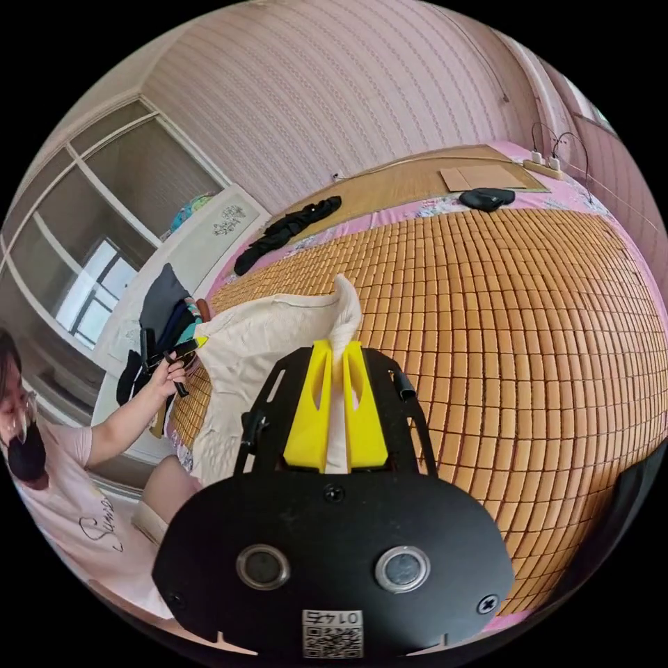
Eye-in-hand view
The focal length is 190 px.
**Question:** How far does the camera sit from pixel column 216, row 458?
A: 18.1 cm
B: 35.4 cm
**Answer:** B

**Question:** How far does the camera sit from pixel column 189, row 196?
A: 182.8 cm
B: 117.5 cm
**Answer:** B

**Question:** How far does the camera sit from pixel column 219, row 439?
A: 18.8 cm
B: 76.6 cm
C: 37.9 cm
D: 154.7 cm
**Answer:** C

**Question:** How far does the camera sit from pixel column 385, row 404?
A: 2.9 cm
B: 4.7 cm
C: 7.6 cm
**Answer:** C

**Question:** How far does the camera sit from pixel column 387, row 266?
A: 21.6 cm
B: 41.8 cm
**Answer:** B

